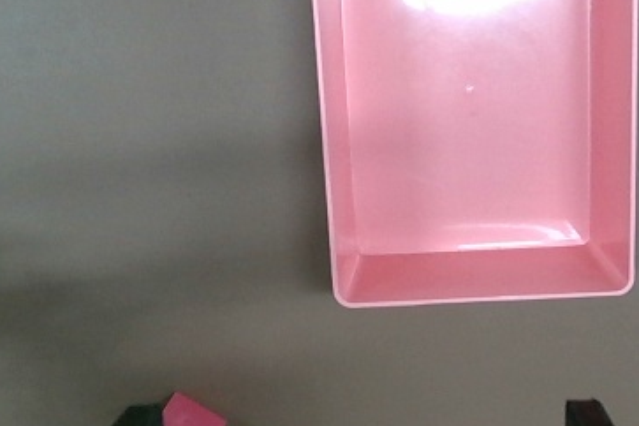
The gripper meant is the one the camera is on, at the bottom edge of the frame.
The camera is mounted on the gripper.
Q1. The pink tray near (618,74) on the left side of the tool?
A) No B) Yes
A1. A

Q2. What is the projected distance from the fingertips to the pink tray along the approach direction?
A) 0.235 m B) 0.392 m
A2. B

